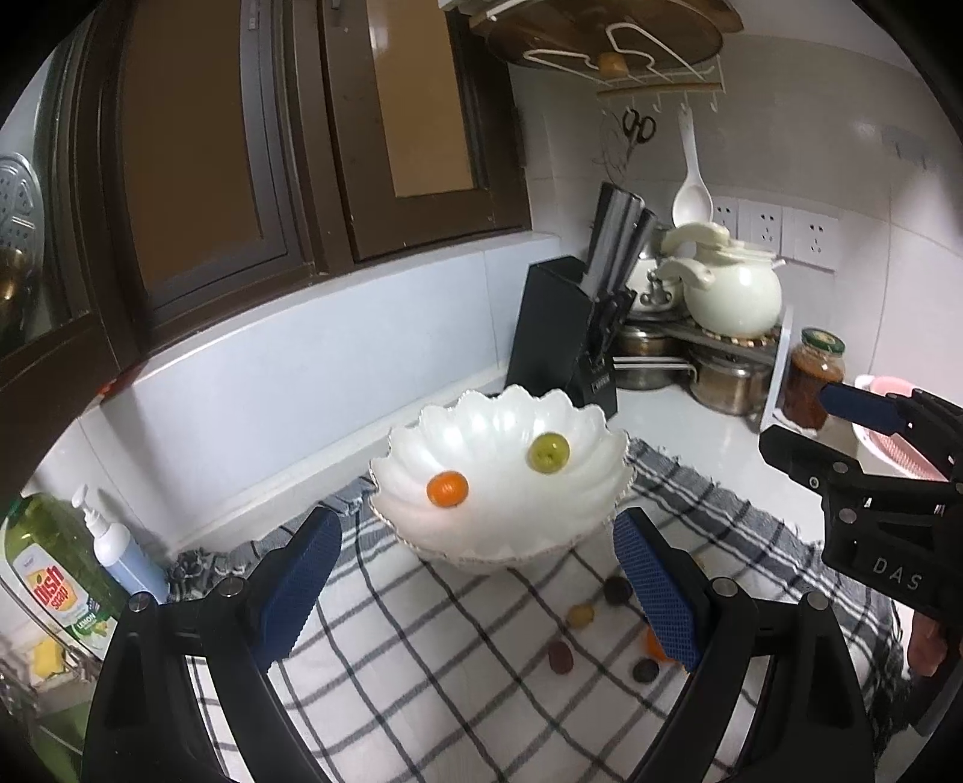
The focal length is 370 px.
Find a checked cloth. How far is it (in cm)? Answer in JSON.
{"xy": [416, 670], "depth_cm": 25.7}
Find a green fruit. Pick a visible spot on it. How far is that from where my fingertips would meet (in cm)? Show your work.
Where the fingertips would meet: at (476, 506), depth ≈ 13.1 cm
Green fruit: at (549, 452), depth ≈ 42.4 cm
Ahead = object depth - fingertip depth = 42.4 - 13.1 = 29.3 cm
Right of the fingertips ≈ 8.4 cm
Down from the fingertips ≈ 1.5 cm
Distance = √(ahead² + right² + down²) = √(29.3² + 8.4² + 1.5²) = 30.5 cm
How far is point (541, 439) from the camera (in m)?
0.431
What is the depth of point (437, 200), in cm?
51.0
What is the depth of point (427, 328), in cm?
50.6
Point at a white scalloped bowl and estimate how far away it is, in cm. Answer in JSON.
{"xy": [516, 515], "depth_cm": 39.6}
